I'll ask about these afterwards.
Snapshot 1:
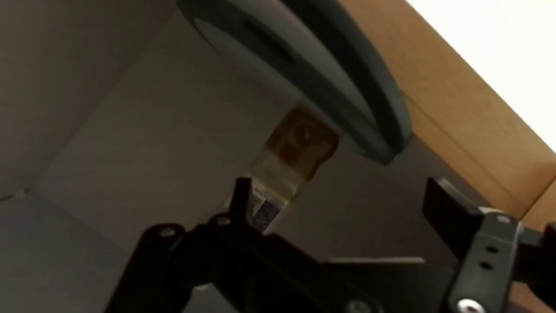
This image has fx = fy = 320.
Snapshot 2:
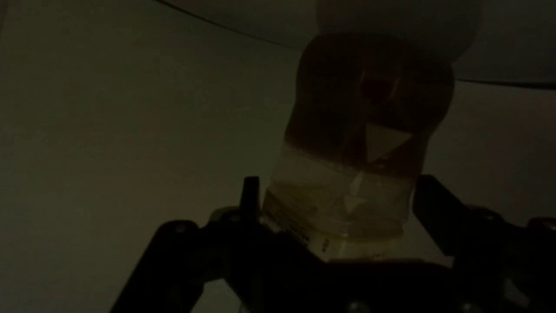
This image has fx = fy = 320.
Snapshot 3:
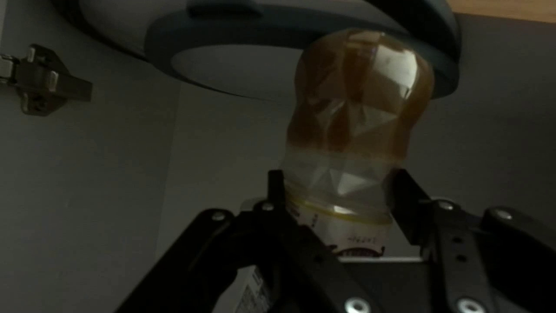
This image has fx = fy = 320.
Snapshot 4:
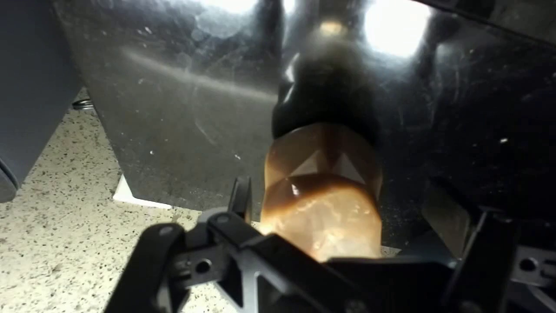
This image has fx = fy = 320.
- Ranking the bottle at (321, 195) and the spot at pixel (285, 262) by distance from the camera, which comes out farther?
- The bottle at (321, 195) is the more distant one.
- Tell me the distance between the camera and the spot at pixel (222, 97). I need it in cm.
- Depth: 16.8 centimeters.
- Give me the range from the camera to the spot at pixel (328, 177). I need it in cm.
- The camera is 14.7 centimeters from the spot at pixel (328, 177).
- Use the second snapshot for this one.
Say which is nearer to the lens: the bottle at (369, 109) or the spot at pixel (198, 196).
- The bottle at (369, 109) sits closer.
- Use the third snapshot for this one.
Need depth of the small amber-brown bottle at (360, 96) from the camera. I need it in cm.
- About 14.7 centimeters.
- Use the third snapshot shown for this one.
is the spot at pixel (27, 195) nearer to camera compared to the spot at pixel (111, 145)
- yep
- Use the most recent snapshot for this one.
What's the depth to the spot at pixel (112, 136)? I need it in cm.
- Estimated at 22.0 centimeters.
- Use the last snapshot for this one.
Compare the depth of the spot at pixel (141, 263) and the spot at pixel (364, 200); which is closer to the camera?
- The spot at pixel (141, 263) is the nearer one.
